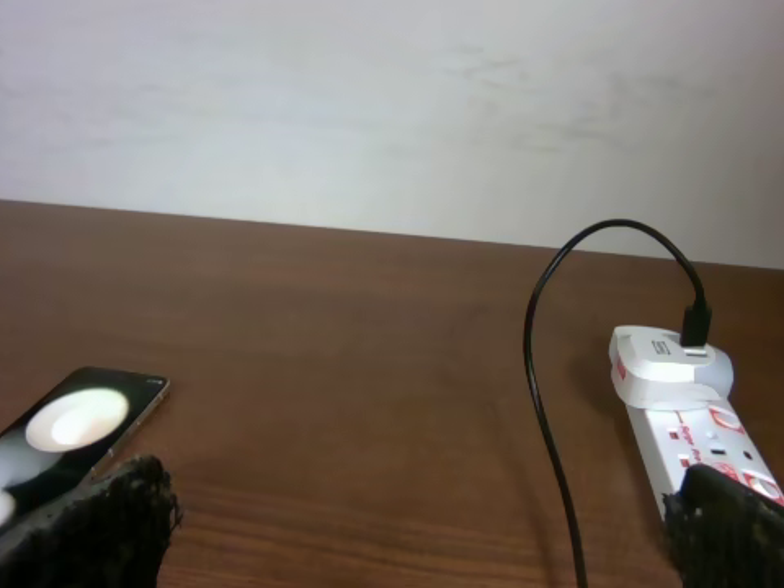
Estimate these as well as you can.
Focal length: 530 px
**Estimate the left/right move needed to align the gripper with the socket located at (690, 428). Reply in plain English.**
The lateral move that lines the hand up with the socket located at (690, 428) is 0.160 metres right.

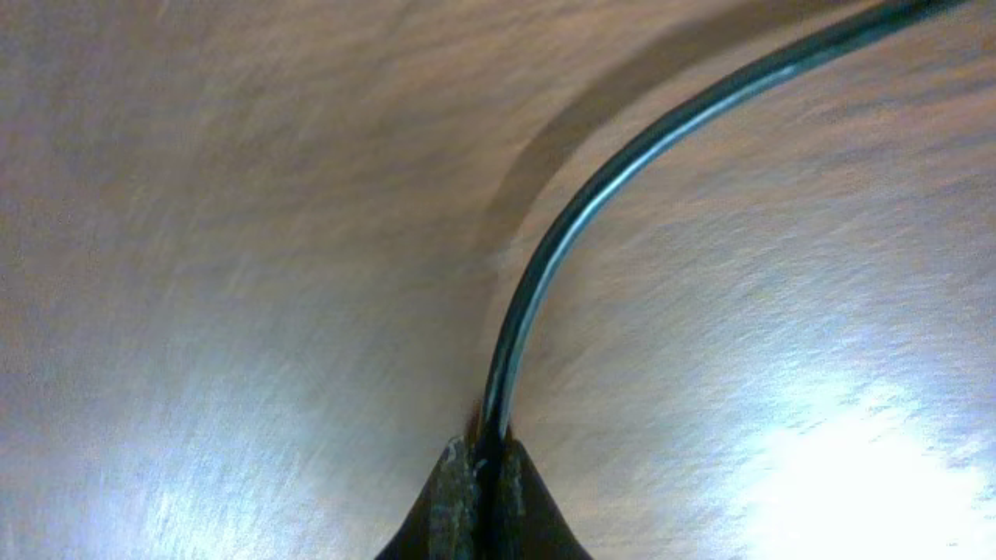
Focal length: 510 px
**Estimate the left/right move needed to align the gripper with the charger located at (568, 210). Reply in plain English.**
The lateral move that lines the hand up with the charger located at (568, 210) is 0.013 metres right.

